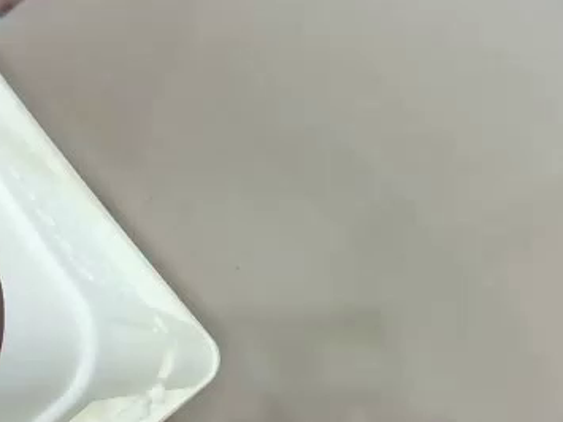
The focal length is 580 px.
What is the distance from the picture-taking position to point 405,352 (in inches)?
10.10

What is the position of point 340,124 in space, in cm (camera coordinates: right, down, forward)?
(3.0, -4.4, 28.9)

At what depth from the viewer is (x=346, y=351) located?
0.258 m

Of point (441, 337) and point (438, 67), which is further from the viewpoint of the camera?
point (438, 67)

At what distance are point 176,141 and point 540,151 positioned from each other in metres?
0.189

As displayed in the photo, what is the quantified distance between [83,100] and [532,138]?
0.241 meters

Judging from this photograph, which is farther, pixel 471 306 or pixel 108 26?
pixel 108 26

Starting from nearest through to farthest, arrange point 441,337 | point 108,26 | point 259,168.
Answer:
point 441,337
point 259,168
point 108,26

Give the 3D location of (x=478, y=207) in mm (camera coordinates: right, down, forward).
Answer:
(97, -4, 273)

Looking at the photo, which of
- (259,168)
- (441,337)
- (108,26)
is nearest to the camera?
(441,337)

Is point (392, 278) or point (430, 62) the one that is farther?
point (430, 62)

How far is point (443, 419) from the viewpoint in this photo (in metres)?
0.247

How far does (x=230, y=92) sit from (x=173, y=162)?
0.048 metres

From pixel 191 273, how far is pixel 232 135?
7.3 cm

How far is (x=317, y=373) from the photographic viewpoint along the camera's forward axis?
25.6cm

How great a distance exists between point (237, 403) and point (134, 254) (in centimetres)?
8.6

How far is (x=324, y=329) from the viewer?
10.29 inches

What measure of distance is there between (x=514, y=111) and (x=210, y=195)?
16.5cm

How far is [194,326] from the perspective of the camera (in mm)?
256

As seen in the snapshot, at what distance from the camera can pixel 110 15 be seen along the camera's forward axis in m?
0.316

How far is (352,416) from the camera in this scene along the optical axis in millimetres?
250

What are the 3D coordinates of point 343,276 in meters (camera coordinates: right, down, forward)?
(0.029, 0.031, 0.268)

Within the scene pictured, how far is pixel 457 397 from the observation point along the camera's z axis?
0.249 metres
